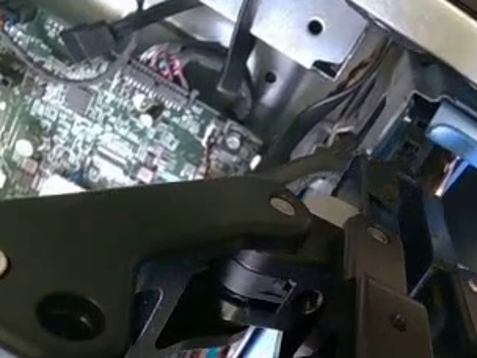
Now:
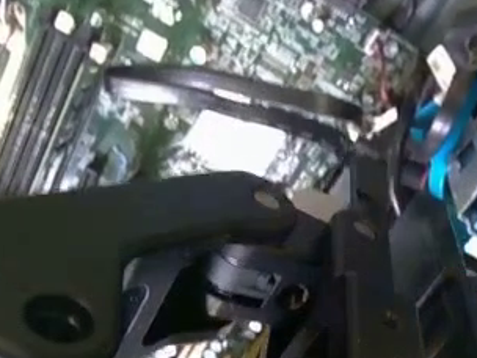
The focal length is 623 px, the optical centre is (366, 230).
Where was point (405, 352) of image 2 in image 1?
on the gripper
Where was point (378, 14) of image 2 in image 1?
[216, 105]
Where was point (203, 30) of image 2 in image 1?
[31, 120]
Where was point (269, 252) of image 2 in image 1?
on the gripper
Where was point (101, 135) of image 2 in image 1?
out of view
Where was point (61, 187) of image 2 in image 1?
out of view
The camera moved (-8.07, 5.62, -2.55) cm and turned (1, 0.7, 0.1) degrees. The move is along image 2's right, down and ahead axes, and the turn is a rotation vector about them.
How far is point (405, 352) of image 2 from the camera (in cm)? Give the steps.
Match in image 1: it moves with the camera, so can't triangulate
Depth: about 8.7 cm
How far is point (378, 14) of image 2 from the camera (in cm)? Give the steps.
Match in image 1: (216, 105)
Lens distortion: small
Without the rotation = (216, 105) rotated by (-1, -0.7, -0.1) degrees = (208, 116)
Disparity in x = 208 - 378 = -170 px
Pixels from centre = 208 - 366 = -158 px
Depth = (focal length * move right - pixels from centre * move ahead) / disparity = (623 * (-8.07) - (-158) * (-2.55)) / (-170) = (-5027.61 - 402.9) / (-170) = -5430.51 / (-170) = 31.9 cm
